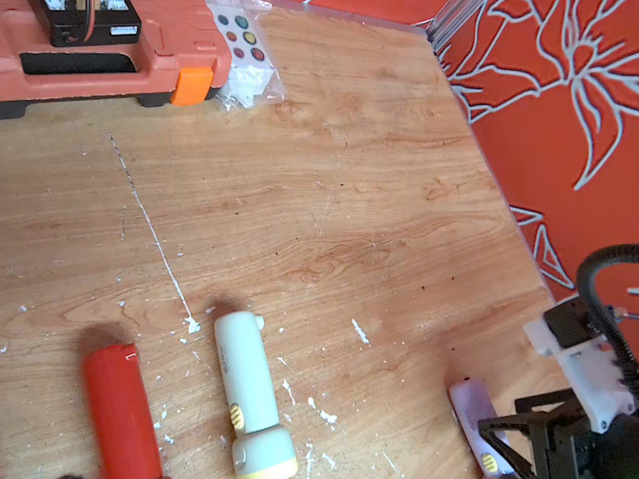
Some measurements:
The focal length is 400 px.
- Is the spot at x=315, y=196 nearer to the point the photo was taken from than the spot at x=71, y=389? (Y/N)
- N
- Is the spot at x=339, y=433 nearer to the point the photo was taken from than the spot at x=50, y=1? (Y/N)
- N
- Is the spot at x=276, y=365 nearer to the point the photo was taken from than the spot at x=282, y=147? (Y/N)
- Y
